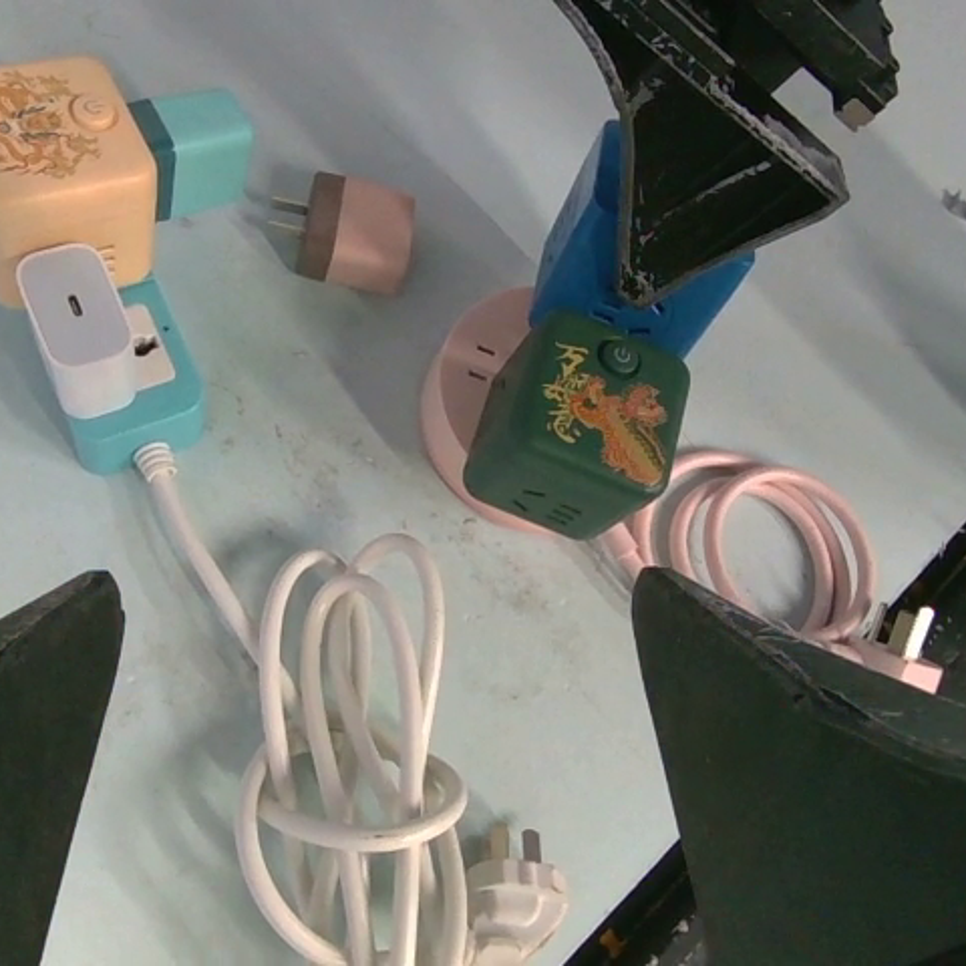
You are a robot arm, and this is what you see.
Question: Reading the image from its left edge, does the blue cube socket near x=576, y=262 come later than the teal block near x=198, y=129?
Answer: yes

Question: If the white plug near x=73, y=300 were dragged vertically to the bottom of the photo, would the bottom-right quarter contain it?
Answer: no

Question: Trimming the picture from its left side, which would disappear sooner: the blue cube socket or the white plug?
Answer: the white plug

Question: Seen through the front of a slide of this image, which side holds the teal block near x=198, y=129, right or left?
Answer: left

